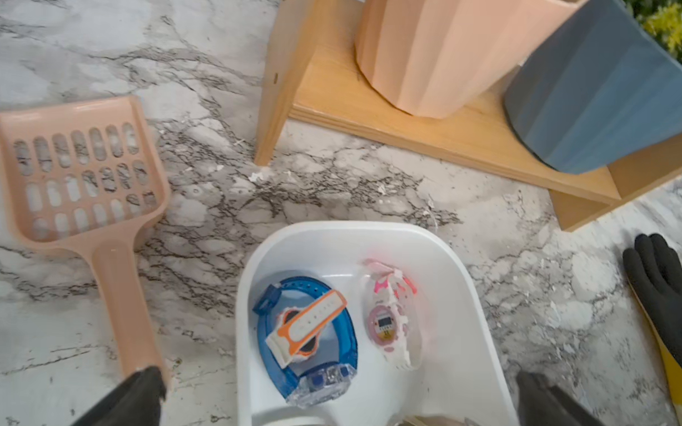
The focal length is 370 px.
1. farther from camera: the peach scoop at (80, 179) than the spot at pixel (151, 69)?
no
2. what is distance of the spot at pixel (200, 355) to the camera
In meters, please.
0.245m
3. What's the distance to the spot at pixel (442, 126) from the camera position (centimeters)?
31.4cm
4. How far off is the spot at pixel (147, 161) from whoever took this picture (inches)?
10.8in
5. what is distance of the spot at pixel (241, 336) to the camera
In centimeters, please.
19.7cm
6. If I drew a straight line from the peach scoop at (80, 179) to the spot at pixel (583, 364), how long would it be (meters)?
0.451m
